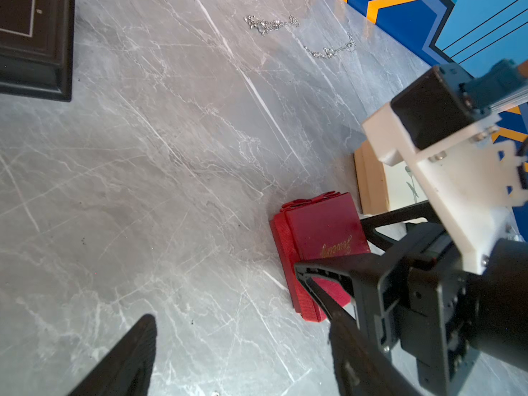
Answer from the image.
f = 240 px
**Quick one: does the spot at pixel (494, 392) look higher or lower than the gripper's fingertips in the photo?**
Lower

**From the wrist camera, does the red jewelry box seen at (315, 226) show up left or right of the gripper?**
Right

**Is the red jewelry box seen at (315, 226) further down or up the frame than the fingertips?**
Up

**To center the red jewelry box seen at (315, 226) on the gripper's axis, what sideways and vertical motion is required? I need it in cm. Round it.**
Right: 6 cm, down: 3 cm

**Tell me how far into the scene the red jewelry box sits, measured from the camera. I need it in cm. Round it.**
21 cm

